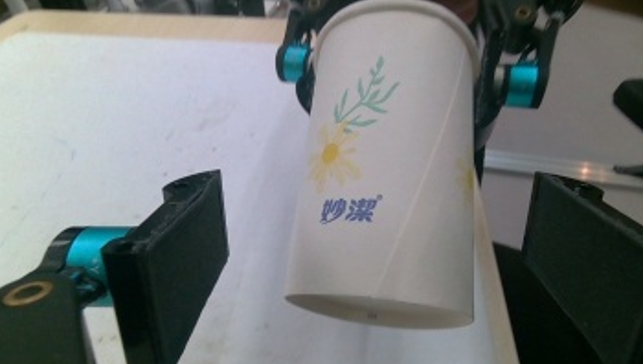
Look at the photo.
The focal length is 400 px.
Question: Which of the cup located at (392,181) and point (168,65) is the camera farther from?
Answer: point (168,65)

Question: Point (379,61) and point (146,247): which one is nearer to the camera?
Answer: point (146,247)

Question: I want to know how far point (10,109) is from the camera. (Unit: centimetres) Number only.
Answer: 37.3

Question: Tell me how far it is between the cup located at (392,181) and point (168,65). (Unit: centimetres) Number only.
Answer: 39.2

Question: Depth to point (263,293), please. (Unit: centimetres) Number only.
Answer: 22.9

